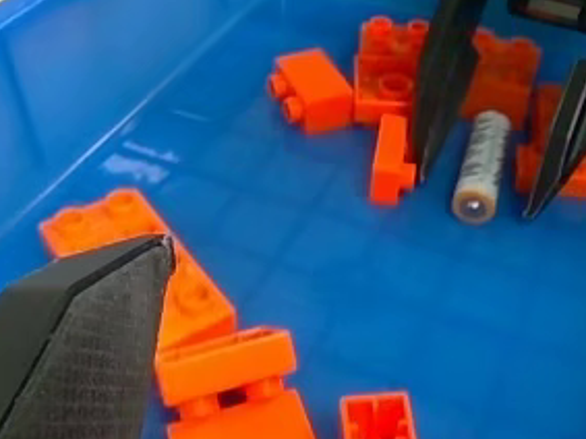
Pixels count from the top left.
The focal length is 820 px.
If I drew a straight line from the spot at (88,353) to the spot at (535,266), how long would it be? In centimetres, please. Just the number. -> 18.8
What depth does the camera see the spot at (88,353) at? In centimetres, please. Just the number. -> 7.9
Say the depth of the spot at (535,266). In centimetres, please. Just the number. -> 24.2
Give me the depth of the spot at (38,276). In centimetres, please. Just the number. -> 8.4
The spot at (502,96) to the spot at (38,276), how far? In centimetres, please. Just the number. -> 23.1
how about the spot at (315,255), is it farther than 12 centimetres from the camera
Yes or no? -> yes
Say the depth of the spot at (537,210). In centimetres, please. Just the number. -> 24.9
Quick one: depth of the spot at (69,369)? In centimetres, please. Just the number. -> 7.5
